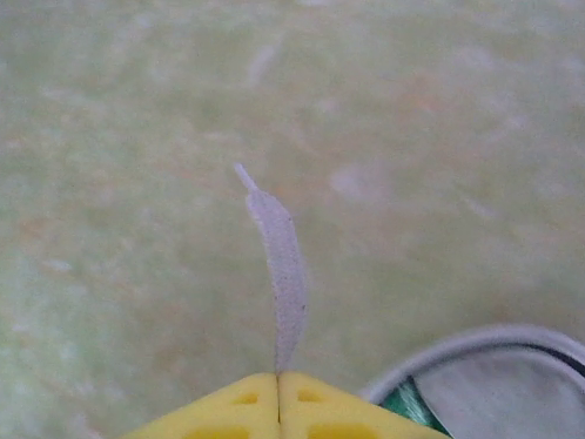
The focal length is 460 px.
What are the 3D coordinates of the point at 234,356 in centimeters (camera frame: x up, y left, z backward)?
(-7.7, 3.3, -25.6)

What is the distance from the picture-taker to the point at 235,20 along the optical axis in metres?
0.300

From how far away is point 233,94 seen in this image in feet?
0.948

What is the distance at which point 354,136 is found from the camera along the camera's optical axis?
0.829ft

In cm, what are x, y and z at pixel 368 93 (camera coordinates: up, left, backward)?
(7.0, -4.2, -25.4)

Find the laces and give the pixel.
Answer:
[284, 269]

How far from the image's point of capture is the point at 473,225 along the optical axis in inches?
8.70

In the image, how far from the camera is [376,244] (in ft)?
0.778

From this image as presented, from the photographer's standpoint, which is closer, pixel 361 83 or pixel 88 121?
pixel 361 83

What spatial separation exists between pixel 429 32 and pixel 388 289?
13.8cm

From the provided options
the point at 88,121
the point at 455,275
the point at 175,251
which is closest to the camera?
the point at 455,275

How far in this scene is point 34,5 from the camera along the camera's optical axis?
0.391 meters

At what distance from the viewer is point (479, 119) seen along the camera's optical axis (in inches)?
9.01

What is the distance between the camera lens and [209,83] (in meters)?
0.298

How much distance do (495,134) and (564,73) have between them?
1.60 inches

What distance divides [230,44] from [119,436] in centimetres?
25.8

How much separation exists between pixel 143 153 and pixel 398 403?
0.735ft

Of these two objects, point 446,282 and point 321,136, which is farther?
point 321,136
